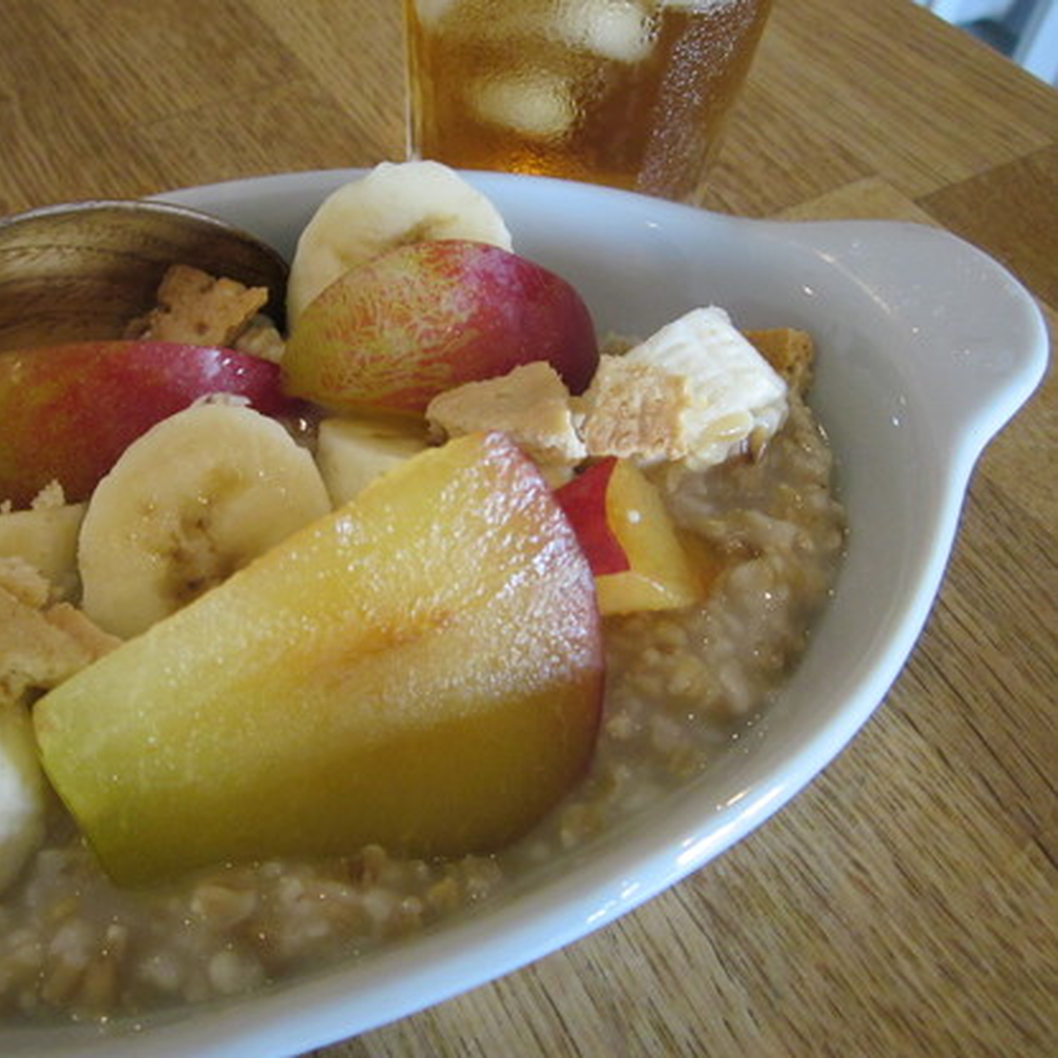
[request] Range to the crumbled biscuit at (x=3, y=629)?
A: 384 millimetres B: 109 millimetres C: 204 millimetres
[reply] C
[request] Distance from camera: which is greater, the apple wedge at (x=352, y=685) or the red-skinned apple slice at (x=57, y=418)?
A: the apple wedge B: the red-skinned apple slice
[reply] B
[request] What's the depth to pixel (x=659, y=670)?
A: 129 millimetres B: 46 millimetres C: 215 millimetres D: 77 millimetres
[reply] C
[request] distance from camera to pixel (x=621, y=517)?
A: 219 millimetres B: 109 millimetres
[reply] A
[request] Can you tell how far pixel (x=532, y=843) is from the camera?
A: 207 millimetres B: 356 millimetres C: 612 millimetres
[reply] A
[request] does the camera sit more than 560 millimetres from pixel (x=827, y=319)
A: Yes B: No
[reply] B
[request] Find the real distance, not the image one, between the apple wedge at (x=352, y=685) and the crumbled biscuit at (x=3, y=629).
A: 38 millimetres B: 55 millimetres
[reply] A
